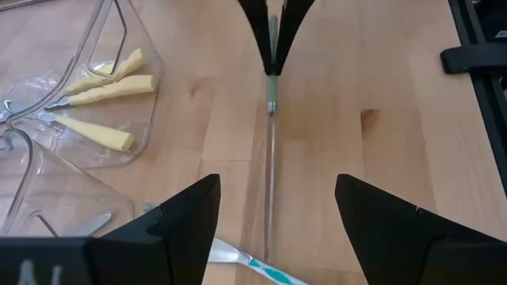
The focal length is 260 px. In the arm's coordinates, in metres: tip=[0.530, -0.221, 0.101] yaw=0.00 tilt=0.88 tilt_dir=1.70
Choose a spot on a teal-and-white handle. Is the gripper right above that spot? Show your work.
Teal-and-white handle: at (270, 272)
Where the gripper would land: (289, 232)
Error right in the picture ≈ -0.015 m
Error up in the picture ≈ -0.026 m
Picture right, in the arm's axes = (cos(yaw), sin(yaw)) = (cos(0.00), sin(0.00)) = (1.000, 0.000)
Picture up, in the arm's axes = (-sin(yaw), cos(yaw)) = (0.000, 1.000)
Move = error right · picture right + error up · picture up = -0.015 · (1.000, 0.000) + (-0.026) · (0.000, 1.000) = (-0.015, -0.026) m
Target = tip + move = (0.530, -0.221) + (-0.015, -0.026) = (0.515, -0.247) m
Length of the move = √((-0.015)² + (-0.026)²) = 0.030 m
Lined up (within 0.02 m)? 0.030 ≥ 0.02, so no
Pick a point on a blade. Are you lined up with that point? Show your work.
Blade: at (85, 229)
Where the gripper would land: (289, 232)
Error right in the picture ≈ -0.179 m
Error up in the picture ≈ 0.009 m
Picture right, in the arm's axes = (cos(yaw), sin(yaw)) = (cos(0.00), sin(0.00)) = (1.000, 0.000)
Picture up, in the arm's axes = (-sin(yaw), cos(yaw)) = (0.000, 1.000)
Move = error right · picture right + error up · picture up = -0.179 · (1.000, 0.000) + 0.009 · (0.000, 1.000) = (-0.179, 0.009) m
Target = tip + move = (0.530, -0.221) + (-0.179, 0.009) = (0.351, -0.212) m
Length of the move = √((-0.179)² + 0.009²) = 0.179 m
Lined up (within 0.02 m)? 0.179 ≥ 0.02, so no
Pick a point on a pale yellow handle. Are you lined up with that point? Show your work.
Pale yellow handle: at (136, 84)
Where the gripper would land: (289, 232)
Error right in the picture ≈ -0.154 m
Error up in the picture ≈ 0.159 m
Picture right, in the arm's axes = (cos(yaw), sin(yaw)) = (cos(0.00), sin(0.00)) = (1.000, 0.000)
Picture up, in the arm's axes = (-sin(yaw), cos(yaw)) = (0.000, 1.000)
Move = error right · picture right + error up · picture up = -0.154 · (1.000, 0.000) + 0.159 · (0.000, 1.000) = (-0.154, 0.159) m
Target = tip + move = (0.530, -0.221) + (-0.154, 0.159) = (0.376, -0.062) m
Length of the move = √((-0.154)² + 0.159²) = 0.221 m
Lined up (within 0.02 m)? 0.221 ≥ 0.02, so no
